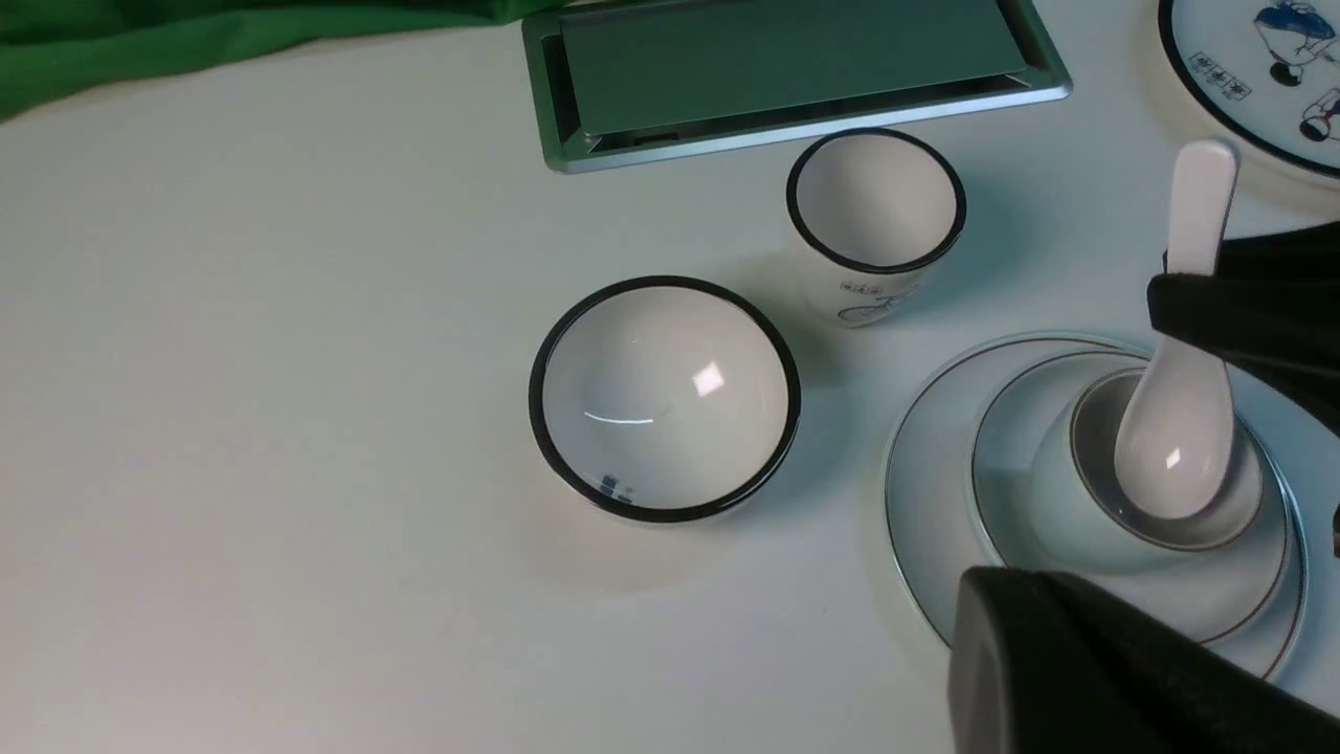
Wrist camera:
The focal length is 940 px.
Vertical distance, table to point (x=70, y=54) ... 29 millimeters.
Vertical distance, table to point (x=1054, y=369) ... 42 millimeters.
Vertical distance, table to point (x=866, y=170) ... 65 millimeters.
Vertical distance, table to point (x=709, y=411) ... 20 millimeters.
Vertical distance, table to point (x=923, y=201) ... 64 millimeters.
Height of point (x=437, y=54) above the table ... 0 millimeters.
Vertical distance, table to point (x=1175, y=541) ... 83 millimeters.
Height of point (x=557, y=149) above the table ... 0 millimeters.
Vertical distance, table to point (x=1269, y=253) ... 167 millimeters.
